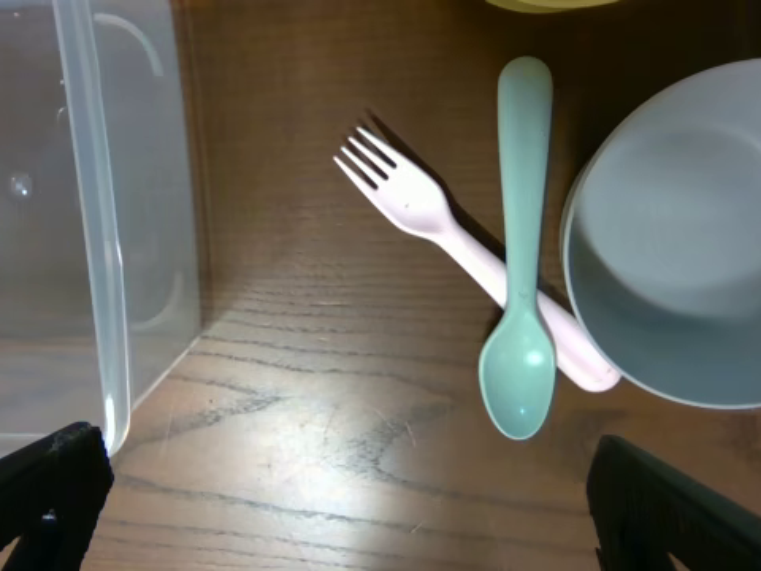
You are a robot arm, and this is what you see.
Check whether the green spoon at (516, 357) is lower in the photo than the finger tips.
No.
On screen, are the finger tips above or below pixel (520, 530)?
In the image, the finger tips are above pixel (520, 530).
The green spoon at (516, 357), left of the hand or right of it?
I'd say right.
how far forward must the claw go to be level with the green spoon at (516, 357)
I'd say 12.5 centimetres.
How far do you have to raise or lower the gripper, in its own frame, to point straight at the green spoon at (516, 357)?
You'd move 5.5 centimetres down.
